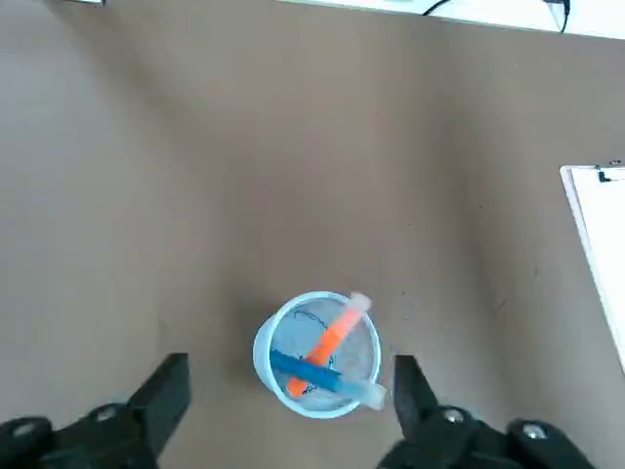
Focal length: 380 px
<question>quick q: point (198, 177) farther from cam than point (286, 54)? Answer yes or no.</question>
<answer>no</answer>
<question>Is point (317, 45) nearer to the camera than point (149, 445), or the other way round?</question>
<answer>point (149, 445)</answer>
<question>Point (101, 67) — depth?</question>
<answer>0.388 m</answer>
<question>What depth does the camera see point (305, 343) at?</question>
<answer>0.355 m</answer>
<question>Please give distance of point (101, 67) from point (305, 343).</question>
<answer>0.348 m</answer>
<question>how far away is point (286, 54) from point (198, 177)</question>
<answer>0.194 m</answer>
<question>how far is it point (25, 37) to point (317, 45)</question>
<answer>0.309 m</answer>
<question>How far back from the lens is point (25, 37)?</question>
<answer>0.375 m</answer>
